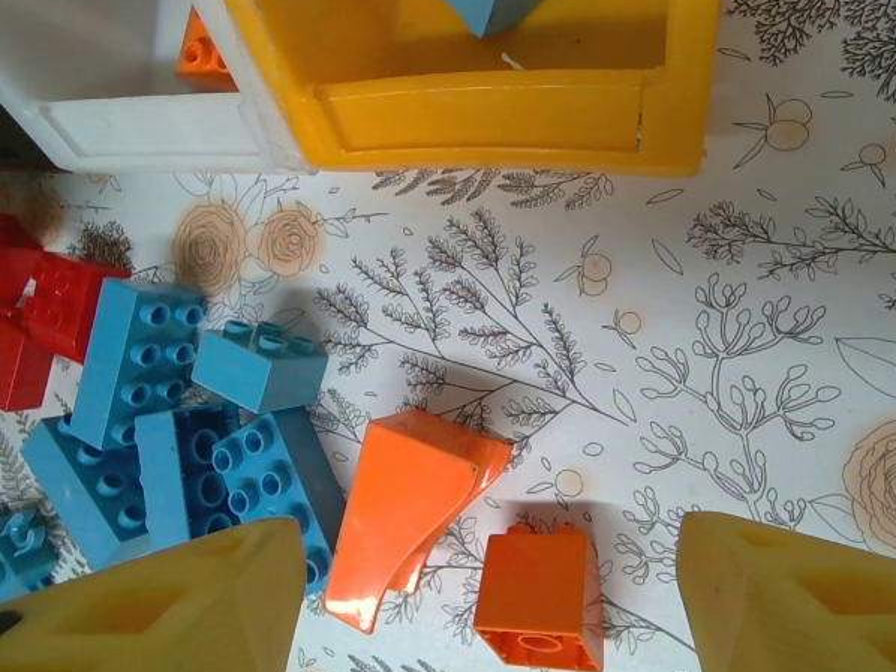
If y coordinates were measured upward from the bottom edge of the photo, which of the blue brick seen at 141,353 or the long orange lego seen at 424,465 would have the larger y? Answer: The blue brick
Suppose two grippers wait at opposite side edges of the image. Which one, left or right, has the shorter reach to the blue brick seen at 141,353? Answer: Left
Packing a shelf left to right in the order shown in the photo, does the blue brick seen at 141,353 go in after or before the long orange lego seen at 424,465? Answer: Before
